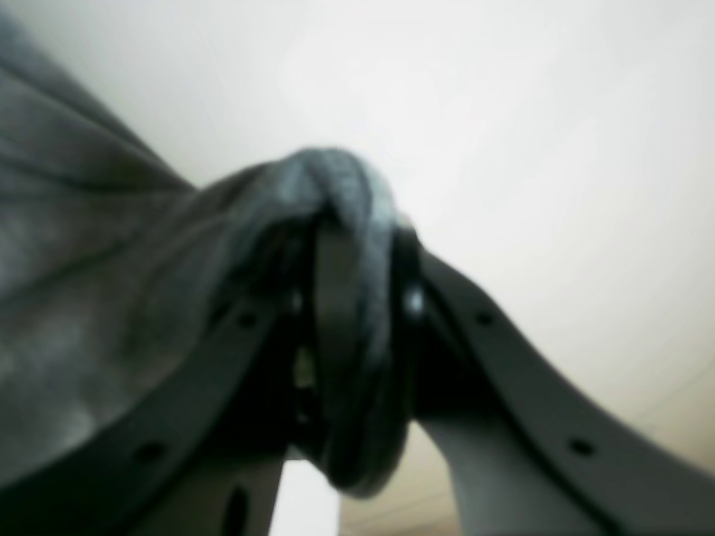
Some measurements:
Operator: please estimate depth for the point at x=588, y=462
Robot: Roughly 5.6 centimeters from the viewpoint.
Operator: How far away from the viewer does the point at x=582, y=521 sit?
Robot: Estimated at 5.0 centimeters.
Operator: How far is the point at x=127, y=479 from where the picture was taken?
Robot: The point at x=127, y=479 sits about 5.4 centimeters away.
Operator: Camera-to-point at x=689, y=518 range?
Robot: 4.8 centimeters.
